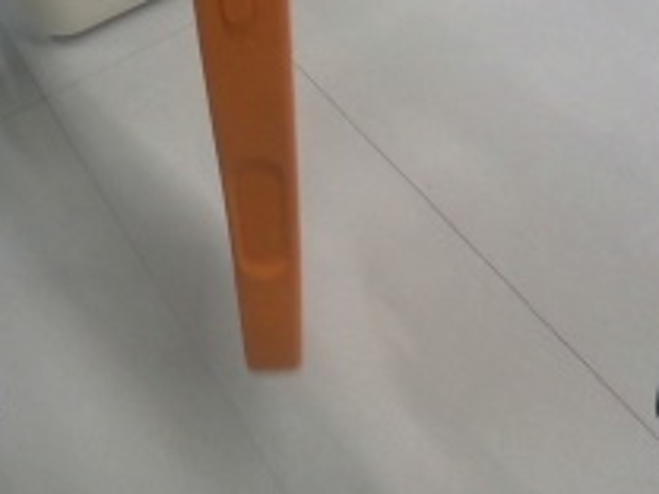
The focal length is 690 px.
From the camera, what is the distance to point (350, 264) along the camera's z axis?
0.226 m

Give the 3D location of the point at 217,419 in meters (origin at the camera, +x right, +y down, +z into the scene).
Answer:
(-0.033, 0.051, 0.200)

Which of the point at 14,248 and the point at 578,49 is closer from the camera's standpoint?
the point at 14,248

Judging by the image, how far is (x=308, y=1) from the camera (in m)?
0.294

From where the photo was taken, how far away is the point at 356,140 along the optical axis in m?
0.253

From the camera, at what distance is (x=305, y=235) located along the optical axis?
0.764 feet

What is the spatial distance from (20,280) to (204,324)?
0.228ft

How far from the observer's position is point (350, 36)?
0.926 feet

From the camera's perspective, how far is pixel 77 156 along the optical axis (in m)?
0.257

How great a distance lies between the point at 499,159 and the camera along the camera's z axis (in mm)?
246

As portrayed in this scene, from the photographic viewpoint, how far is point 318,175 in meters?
0.246

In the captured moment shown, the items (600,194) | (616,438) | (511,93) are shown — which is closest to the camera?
(616,438)

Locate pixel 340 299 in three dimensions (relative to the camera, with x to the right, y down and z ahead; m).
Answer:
(0.003, 0.017, 0.219)

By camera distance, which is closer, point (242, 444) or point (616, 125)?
point (242, 444)

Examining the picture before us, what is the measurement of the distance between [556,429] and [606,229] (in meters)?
0.070

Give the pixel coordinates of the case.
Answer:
[242, 109]

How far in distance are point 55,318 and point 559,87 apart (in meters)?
0.197

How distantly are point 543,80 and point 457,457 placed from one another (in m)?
0.146
